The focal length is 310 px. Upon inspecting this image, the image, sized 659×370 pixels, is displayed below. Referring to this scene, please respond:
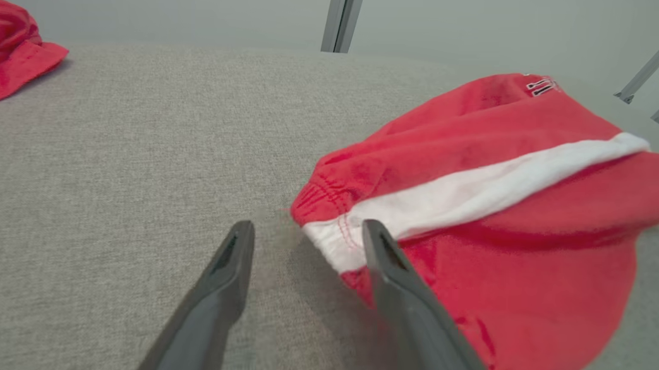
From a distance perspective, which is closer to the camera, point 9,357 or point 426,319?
point 426,319

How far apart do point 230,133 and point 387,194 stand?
0.398 feet

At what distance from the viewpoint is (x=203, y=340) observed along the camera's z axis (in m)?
0.065

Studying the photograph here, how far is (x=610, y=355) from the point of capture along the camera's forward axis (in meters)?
0.160

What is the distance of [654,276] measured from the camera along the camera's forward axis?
20.5cm

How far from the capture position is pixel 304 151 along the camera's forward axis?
205 mm

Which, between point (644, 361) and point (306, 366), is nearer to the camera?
point (306, 366)

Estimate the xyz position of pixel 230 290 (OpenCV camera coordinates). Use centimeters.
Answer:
(-2.5, 2.7, 7.8)

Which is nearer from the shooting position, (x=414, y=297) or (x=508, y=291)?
(x=414, y=297)

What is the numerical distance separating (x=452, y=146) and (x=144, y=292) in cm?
14.7

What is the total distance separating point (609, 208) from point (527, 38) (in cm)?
79.4

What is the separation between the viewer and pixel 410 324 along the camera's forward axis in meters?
0.073

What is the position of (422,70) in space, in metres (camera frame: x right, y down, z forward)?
(0.109, -0.135, 0.375)

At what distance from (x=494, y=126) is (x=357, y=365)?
0.143 metres

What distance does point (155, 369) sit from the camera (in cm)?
5.6

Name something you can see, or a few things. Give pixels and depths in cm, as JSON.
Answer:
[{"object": "gathered waistband", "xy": [322, 190], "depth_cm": 12.0}]

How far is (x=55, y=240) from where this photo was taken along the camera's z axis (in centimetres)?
13.0

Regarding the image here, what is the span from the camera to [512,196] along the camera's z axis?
14.2 cm
